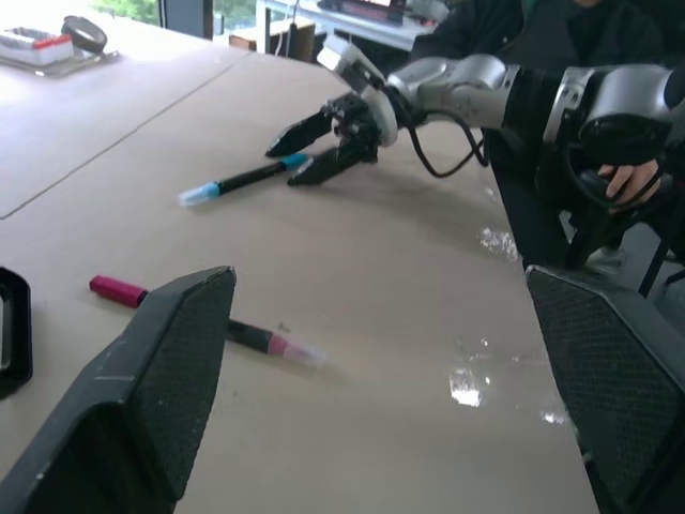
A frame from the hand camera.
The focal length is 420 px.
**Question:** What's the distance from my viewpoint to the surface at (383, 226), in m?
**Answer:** Somewhere near 0.350m.

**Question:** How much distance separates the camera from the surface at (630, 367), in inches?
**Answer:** Roughly 2.6in from the viewpoint.

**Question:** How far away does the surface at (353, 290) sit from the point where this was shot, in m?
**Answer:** Approximately 0.283m.

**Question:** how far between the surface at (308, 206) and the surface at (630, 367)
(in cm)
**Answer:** Straight line: 30.2cm.

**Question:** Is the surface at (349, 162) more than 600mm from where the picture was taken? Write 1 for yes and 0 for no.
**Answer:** 0

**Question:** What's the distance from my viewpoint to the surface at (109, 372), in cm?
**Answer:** 6.1cm.

